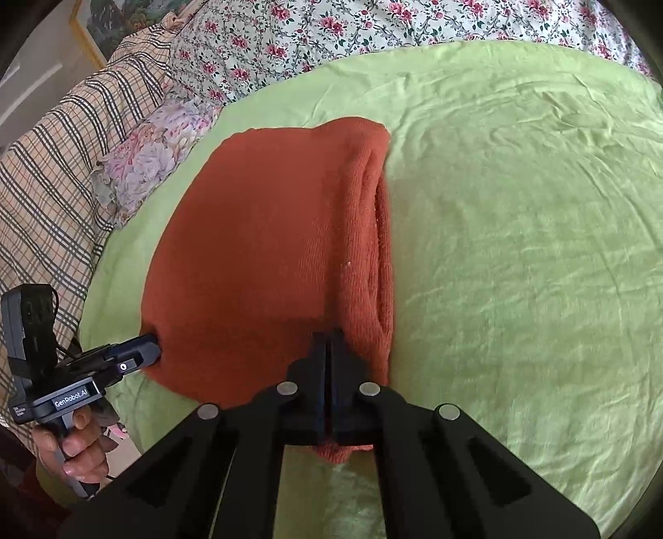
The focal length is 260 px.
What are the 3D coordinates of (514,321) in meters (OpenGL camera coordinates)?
(0.077, -0.019, -0.084)

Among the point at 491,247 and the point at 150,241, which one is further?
the point at 150,241

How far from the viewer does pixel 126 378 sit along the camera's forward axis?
0.194 m

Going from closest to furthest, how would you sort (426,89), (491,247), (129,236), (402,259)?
(491,247) < (402,259) < (426,89) < (129,236)

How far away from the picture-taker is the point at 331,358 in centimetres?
9.6

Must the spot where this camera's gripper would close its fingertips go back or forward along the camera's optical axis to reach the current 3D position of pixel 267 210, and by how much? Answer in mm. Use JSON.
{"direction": "forward", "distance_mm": 41}

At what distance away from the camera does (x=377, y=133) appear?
0.197m

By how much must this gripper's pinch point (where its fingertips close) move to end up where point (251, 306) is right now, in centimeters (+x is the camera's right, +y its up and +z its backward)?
(-4.4, 1.9, -1.0)

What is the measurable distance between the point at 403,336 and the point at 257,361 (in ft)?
0.250

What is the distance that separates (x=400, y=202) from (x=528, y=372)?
5.38 inches

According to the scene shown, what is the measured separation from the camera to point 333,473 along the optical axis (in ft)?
0.269

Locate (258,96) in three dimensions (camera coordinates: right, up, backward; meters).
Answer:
(-0.162, 0.417, -0.474)

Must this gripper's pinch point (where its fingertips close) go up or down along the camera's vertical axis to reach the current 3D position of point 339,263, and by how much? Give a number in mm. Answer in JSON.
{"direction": "up", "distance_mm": 43}

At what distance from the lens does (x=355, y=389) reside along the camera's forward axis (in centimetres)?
7.8

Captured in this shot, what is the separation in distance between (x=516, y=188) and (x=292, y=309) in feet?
0.506

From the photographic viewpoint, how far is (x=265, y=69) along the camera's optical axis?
1.420ft

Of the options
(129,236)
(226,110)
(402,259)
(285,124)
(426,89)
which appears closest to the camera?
(402,259)

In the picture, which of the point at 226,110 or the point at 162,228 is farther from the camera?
the point at 226,110

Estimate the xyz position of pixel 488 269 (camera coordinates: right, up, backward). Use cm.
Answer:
(7.6, 0.3, -10.4)

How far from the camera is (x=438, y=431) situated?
59 millimetres

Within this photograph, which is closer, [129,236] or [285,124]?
[285,124]

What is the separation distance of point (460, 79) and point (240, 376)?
40.8 cm

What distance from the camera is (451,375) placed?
87 mm

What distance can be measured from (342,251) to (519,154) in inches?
6.23

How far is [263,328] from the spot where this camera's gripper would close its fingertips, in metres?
0.037

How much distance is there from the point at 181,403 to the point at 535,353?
0.694 feet

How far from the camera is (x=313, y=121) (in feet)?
1.101
